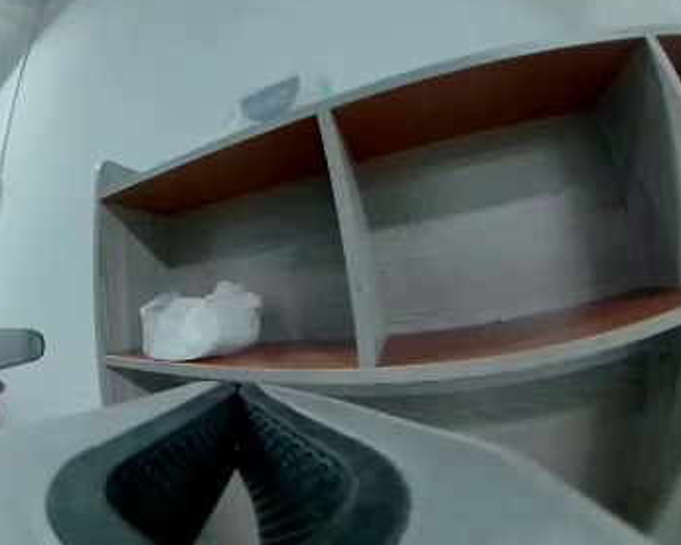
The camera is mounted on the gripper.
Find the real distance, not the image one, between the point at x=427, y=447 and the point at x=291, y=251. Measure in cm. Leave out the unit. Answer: 31.3
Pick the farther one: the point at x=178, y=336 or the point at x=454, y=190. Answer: point at x=454, y=190
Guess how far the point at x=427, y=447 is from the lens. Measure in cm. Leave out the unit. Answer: 7.8
